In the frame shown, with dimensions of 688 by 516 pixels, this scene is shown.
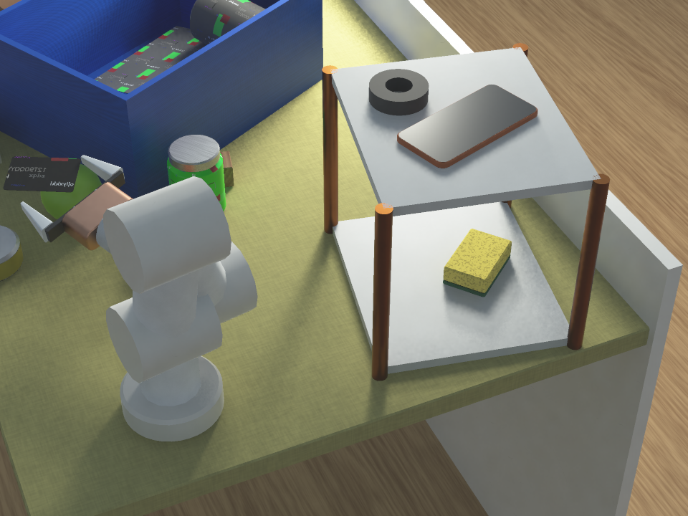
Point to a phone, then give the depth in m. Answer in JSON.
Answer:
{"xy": [466, 125], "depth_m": 1.450}

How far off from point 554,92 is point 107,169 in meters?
1.898

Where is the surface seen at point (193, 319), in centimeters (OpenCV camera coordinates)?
(-15.9, 6.5, 136.2)

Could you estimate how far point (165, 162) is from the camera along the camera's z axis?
5.779ft

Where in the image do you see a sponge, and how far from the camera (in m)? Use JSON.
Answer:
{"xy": [477, 262], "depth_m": 1.603}

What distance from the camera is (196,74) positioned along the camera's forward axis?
1.737 meters

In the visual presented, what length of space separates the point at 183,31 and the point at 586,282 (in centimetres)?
85.1

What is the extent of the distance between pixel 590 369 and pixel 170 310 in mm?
673

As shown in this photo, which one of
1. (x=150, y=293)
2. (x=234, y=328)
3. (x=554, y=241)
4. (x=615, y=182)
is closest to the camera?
(x=150, y=293)

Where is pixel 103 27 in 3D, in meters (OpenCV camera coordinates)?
(-0.369, -0.353, 1.981)

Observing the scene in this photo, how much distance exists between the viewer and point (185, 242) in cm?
123.4

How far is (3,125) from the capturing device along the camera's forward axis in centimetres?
187.3

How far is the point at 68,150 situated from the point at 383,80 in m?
0.524

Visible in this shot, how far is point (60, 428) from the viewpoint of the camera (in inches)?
57.08

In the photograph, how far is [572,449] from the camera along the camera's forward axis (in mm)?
1864

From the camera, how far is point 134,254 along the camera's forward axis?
4.011 feet

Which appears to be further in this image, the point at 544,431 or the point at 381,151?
the point at 544,431

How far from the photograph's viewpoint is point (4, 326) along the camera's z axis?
62.01 inches

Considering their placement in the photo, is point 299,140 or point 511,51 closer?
point 511,51
